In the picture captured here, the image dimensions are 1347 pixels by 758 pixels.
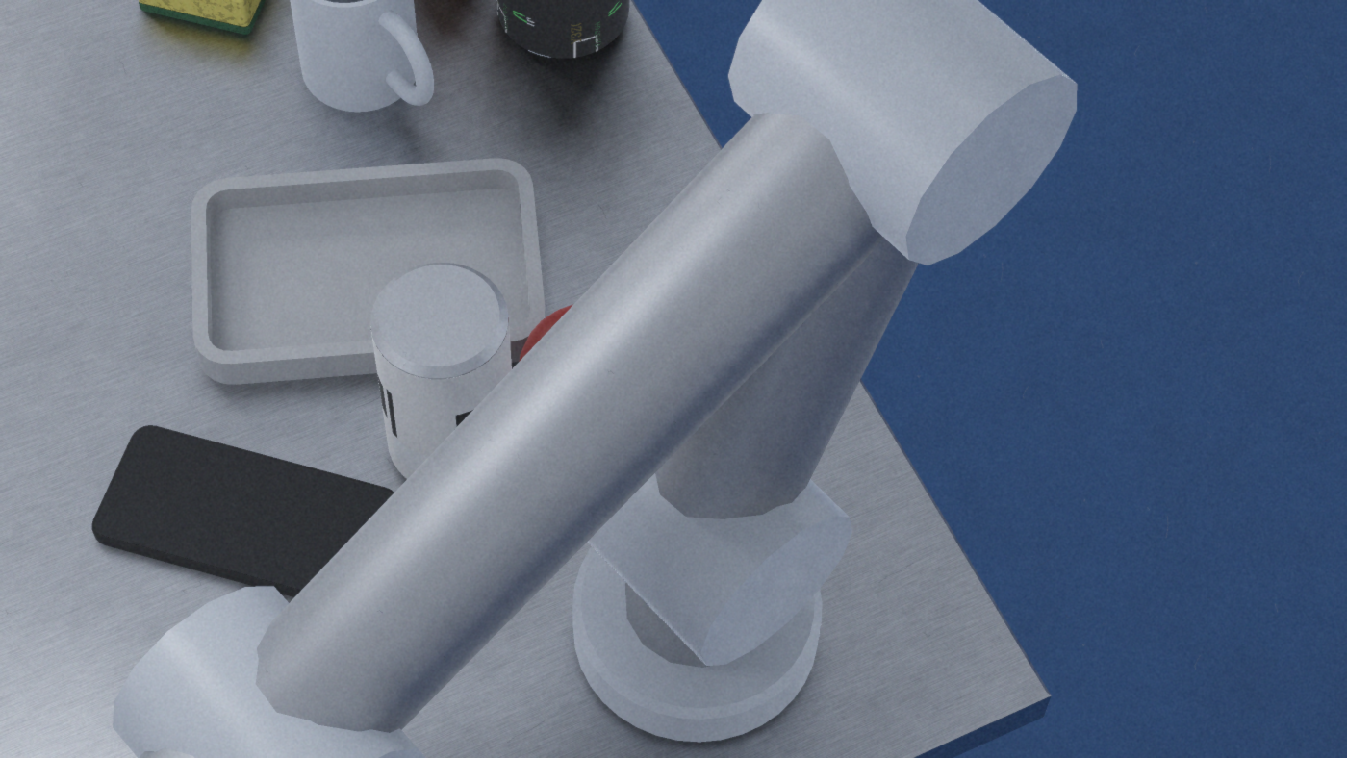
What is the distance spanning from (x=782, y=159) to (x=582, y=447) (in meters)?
0.140

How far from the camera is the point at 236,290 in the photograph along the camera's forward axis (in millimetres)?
1375

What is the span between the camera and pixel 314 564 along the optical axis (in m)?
1.286

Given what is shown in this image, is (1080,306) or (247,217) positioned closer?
(247,217)

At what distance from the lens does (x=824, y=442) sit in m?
1.113

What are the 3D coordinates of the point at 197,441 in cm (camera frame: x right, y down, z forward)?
(-24.4, 3.2, 132.1)

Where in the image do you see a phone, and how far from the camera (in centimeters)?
[230, 510], 130.0 centimeters

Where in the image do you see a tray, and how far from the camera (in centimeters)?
(338, 251), 138.9 centimeters

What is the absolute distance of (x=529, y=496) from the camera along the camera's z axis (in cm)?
102.6

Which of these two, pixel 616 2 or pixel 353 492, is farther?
pixel 616 2

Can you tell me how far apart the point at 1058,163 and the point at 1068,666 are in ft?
1.824

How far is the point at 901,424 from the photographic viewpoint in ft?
7.955

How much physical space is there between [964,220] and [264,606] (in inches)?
13.46

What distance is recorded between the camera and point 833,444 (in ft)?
4.389

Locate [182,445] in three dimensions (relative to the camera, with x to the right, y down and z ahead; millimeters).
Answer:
(-252, 34, 1319)

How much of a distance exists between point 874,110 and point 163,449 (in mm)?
508

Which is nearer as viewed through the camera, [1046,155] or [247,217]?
[1046,155]

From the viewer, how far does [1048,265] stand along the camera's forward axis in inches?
99.29

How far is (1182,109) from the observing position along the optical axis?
8.615 ft
